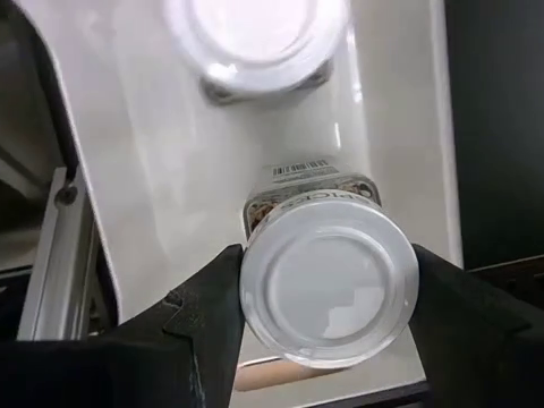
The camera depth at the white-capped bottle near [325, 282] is 9.1 centimetres.
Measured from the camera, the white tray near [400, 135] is 21.2 centimetres away.
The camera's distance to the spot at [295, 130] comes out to 21.0 centimetres.
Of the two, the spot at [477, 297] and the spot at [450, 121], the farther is the spot at [450, 121].
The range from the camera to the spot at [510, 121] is 22.1 centimetres.
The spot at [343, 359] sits 9.3 centimetres from the camera.
